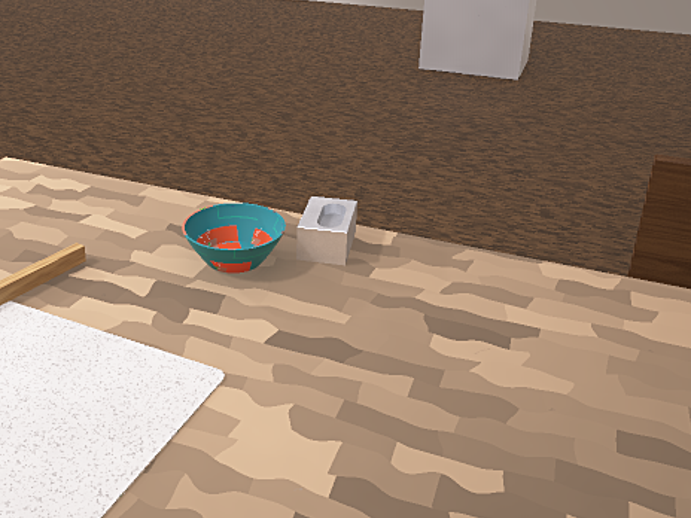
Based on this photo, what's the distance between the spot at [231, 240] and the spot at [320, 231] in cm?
About 9.8 cm.
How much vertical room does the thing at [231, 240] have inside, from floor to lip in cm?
About 3.2 cm.
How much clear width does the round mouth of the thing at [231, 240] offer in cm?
About 9.3 cm.
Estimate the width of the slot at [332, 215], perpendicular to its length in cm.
About 2.4 cm.
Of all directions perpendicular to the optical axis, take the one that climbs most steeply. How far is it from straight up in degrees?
About 30 deg.
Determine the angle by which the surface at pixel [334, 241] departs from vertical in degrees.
About 0 deg.
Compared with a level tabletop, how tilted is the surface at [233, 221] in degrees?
About 59 deg.
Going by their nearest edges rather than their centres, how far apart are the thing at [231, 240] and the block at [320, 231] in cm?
About 1.1 cm.
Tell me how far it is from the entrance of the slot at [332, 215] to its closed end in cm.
About 1.1 cm.
